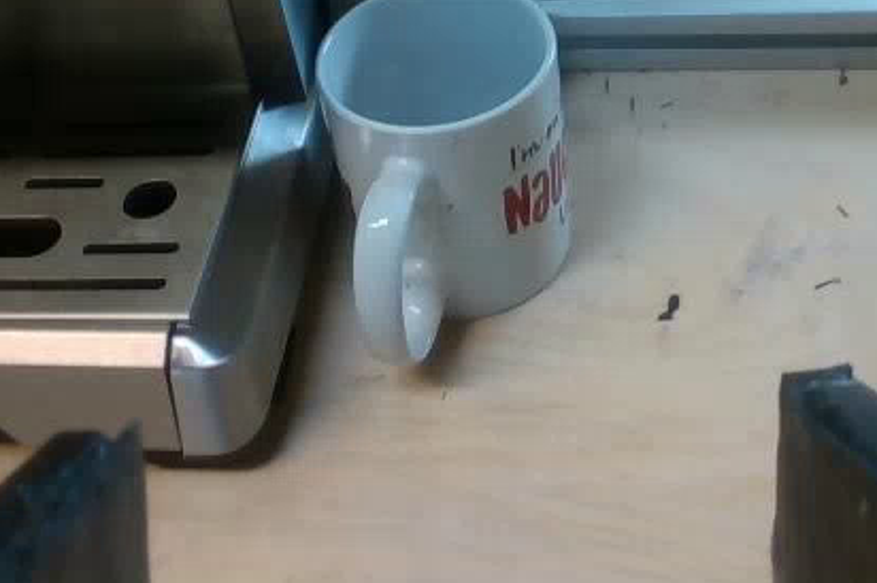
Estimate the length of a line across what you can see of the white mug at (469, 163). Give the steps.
Physical span ≈ 7.7 cm
Edges: (345, 186), (565, 147)
Span in pixels = sqrt((565 - 345)^2 + (186 - 147)^2) = 223 px
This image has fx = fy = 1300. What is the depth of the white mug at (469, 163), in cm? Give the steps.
Distance from the camera = focal length * physical span / span in pixels = 1300 * 7.7 / 223 = 44.9 cm
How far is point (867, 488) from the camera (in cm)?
9.6
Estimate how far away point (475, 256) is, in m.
0.45
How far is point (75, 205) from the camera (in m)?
0.46
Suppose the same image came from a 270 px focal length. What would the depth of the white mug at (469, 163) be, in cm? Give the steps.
Distance from the camera = focal length * physical span / span in pixels = 270 * 7.7 / 223 = 9.3 cm
